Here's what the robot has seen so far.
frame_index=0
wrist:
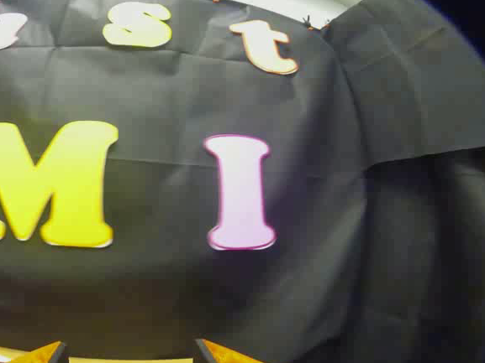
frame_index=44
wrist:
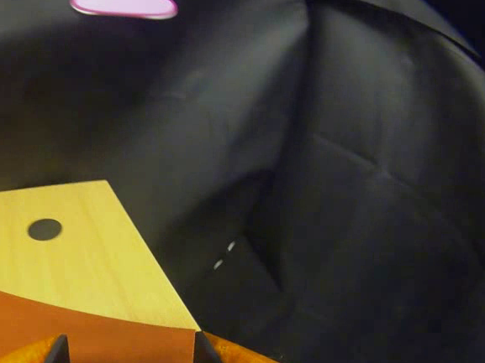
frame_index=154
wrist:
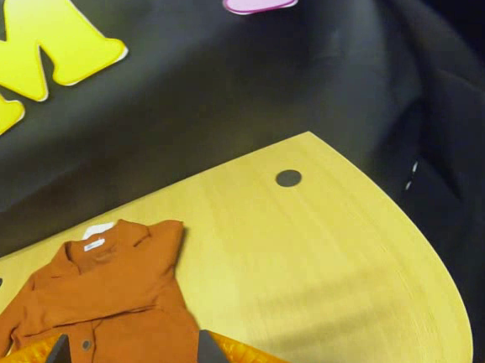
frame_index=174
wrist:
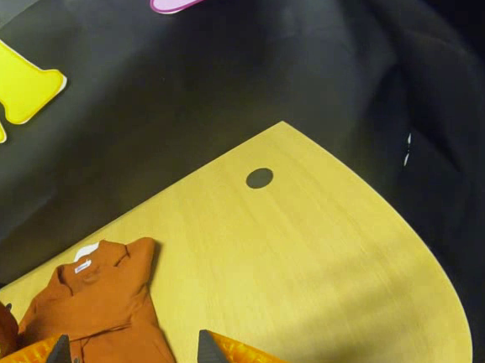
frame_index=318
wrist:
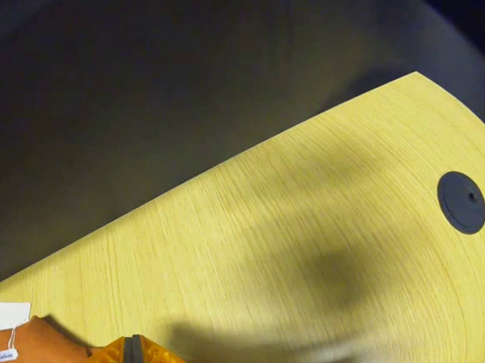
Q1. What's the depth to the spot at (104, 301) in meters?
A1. 0.198 m

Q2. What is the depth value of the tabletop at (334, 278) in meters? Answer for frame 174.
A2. 0.325 m

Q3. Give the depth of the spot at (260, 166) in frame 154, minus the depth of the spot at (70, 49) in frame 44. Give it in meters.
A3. 0.309 m

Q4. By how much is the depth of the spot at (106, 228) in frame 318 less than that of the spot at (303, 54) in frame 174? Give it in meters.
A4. 0.312 m

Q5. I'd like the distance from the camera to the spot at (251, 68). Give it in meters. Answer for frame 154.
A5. 0.555 m

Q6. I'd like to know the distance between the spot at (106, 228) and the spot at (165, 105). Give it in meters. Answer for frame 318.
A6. 0.170 m

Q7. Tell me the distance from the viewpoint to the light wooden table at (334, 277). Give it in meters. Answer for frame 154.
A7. 0.363 m

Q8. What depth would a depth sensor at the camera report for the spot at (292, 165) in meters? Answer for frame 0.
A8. 0.723 m

